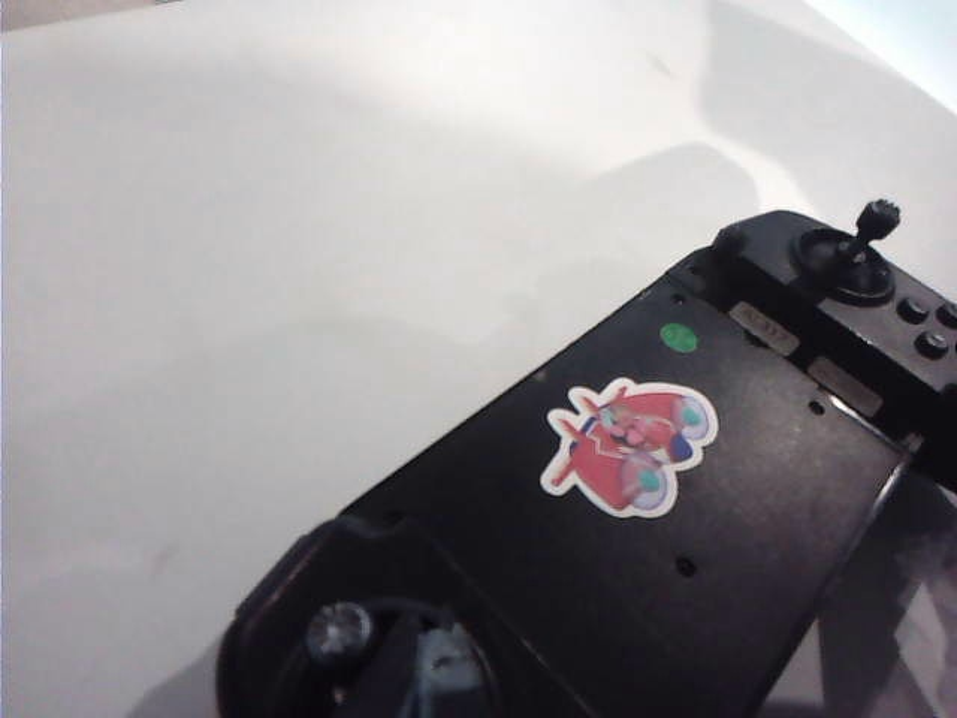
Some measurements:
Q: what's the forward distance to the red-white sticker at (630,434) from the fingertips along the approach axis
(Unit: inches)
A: 2.6
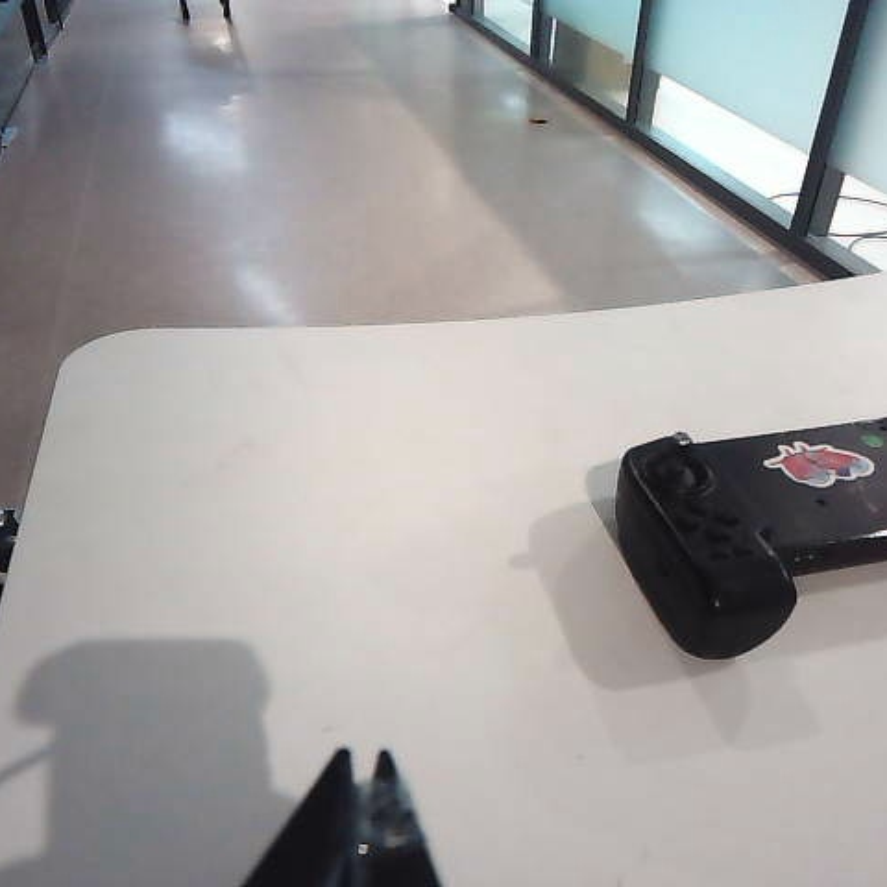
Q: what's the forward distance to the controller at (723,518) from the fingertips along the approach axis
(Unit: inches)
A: 9.2
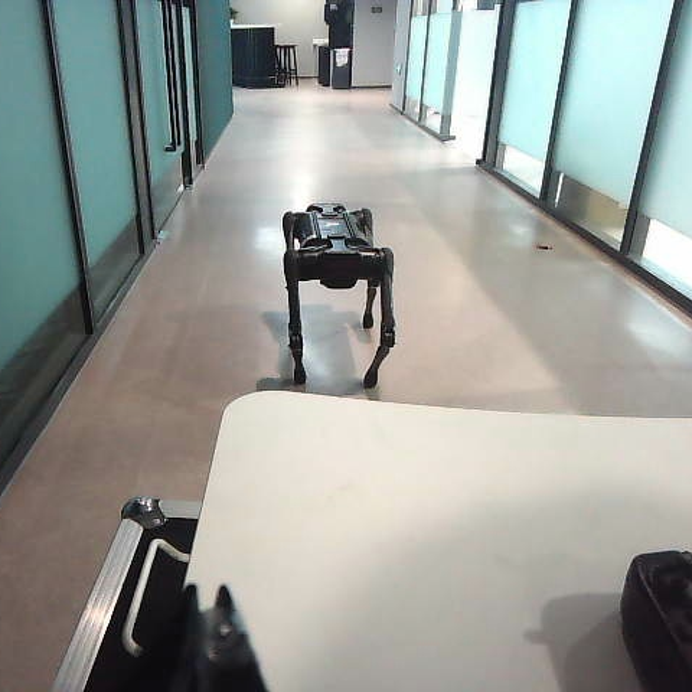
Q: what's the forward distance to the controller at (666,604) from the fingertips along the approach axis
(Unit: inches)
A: 6.9
